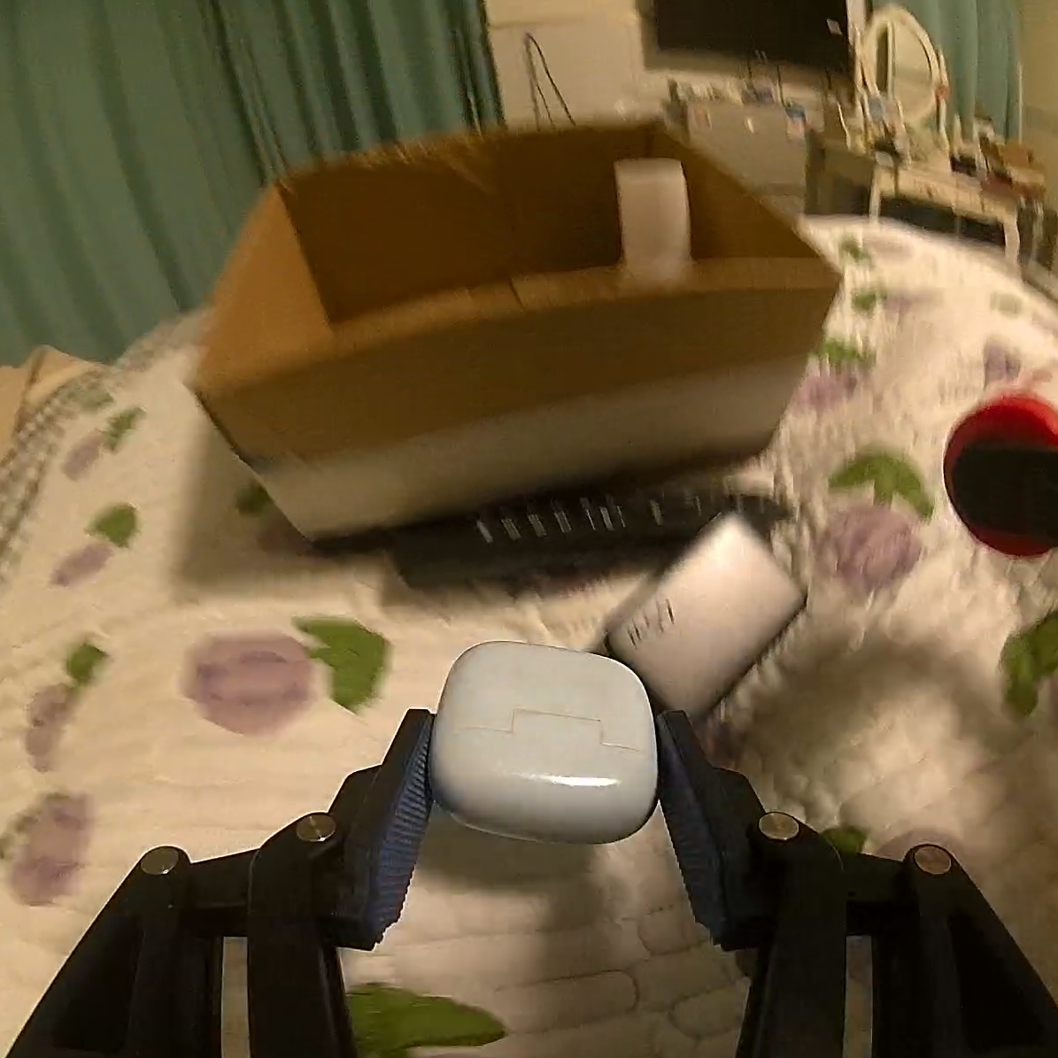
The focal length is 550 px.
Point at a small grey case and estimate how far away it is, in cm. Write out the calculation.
Pixel: (707, 619)
Opposite edges: (664, 573), (752, 664)
Span in the image = √((752 - 664)² + (664 - 573)²) = 127 px
Physical span ≈ 4.0 cm
Distance from the camera = focal length · physical span / span in the image = 550 · 4.0 / 127 = 17.3 cm
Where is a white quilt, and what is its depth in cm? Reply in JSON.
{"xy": [964, 778], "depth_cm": 12.5}
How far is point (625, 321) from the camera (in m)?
0.144
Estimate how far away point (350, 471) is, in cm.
16.5
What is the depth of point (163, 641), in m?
0.172
